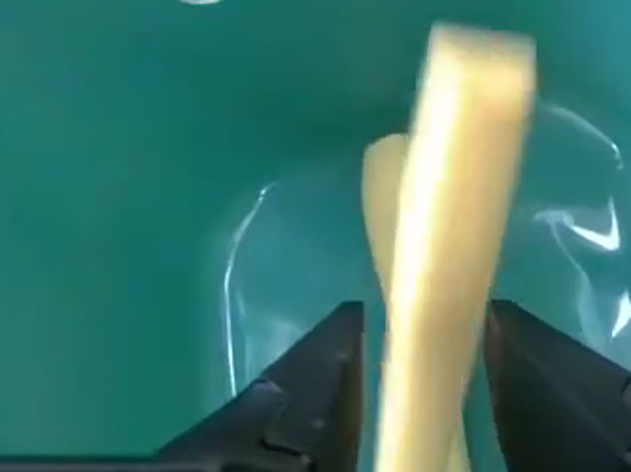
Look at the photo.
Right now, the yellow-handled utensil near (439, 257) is 1.7 cm from the gripper tips.
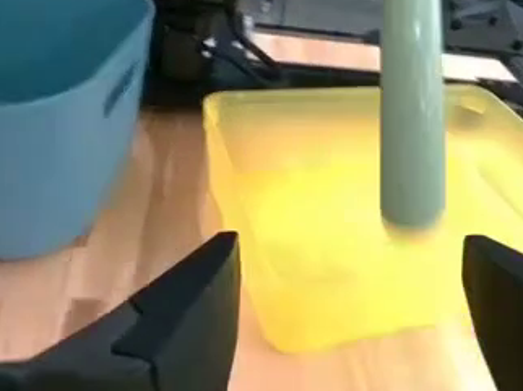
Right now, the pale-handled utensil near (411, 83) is 5.0 cm from the gripper tips.
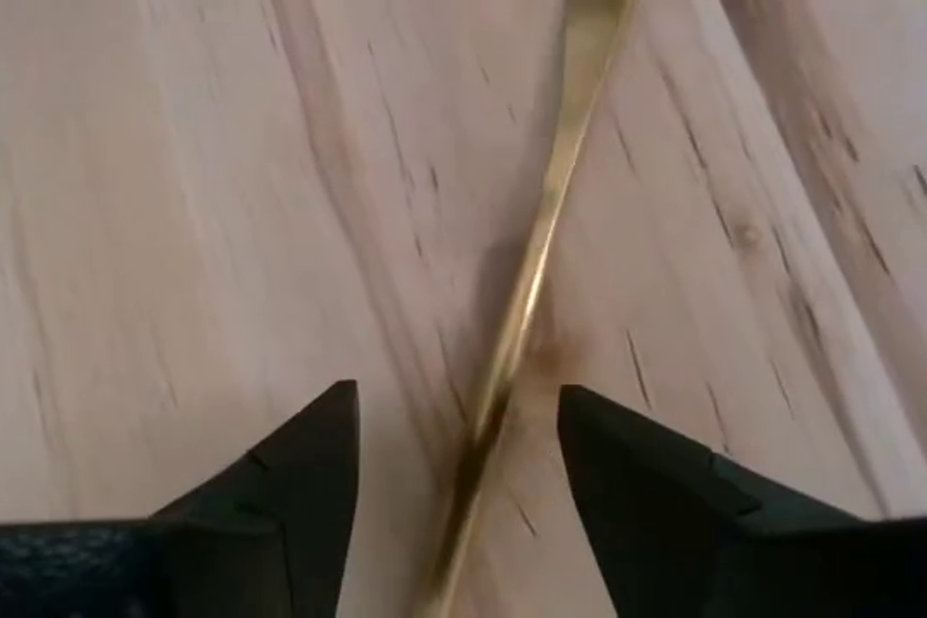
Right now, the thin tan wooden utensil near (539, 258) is 3.6 cm from the gripper tips.
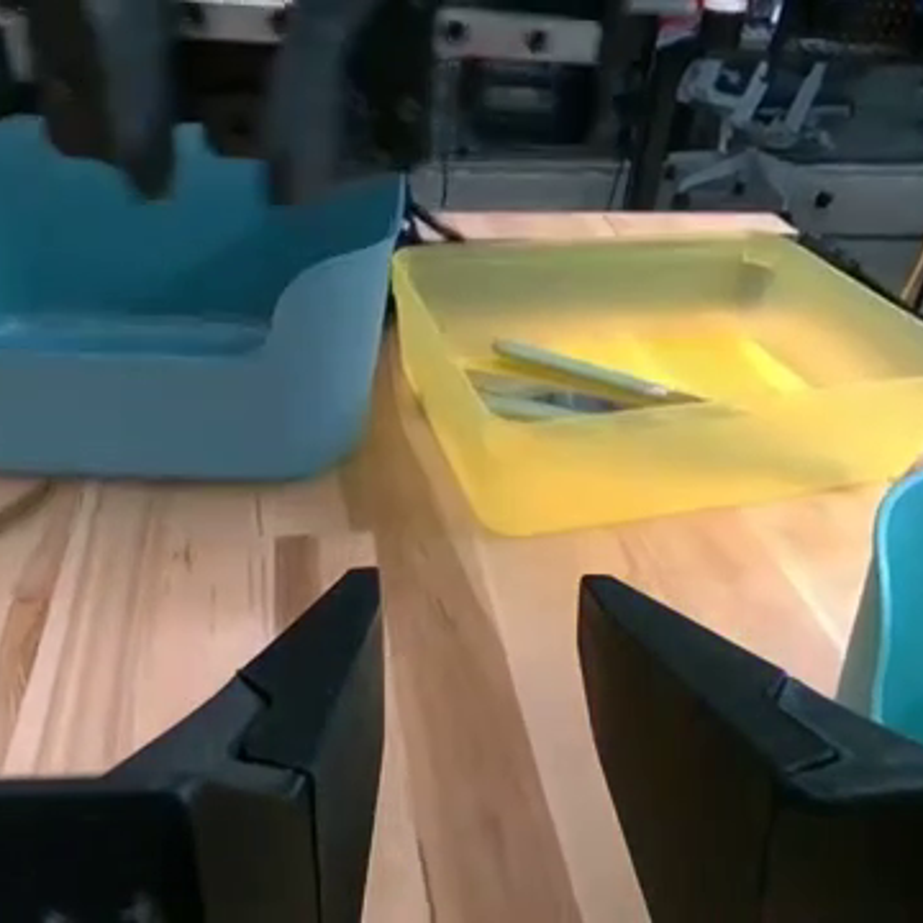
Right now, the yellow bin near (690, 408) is 27.0 cm from the gripper tips.
